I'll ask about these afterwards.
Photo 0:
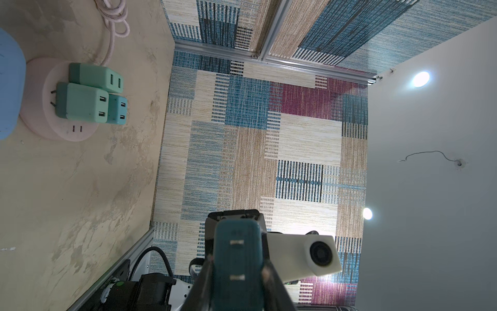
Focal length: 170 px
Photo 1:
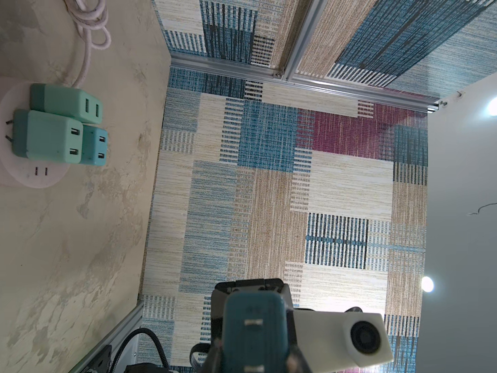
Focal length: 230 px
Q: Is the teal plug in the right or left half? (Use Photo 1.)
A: left
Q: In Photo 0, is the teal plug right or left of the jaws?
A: left
